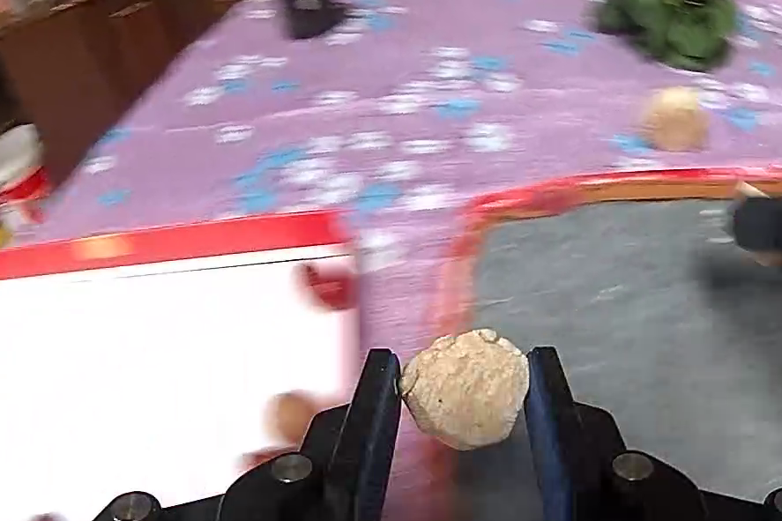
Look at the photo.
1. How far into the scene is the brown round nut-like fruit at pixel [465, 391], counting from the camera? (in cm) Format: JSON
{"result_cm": 10.7}
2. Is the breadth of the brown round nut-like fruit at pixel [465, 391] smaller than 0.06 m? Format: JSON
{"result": true}
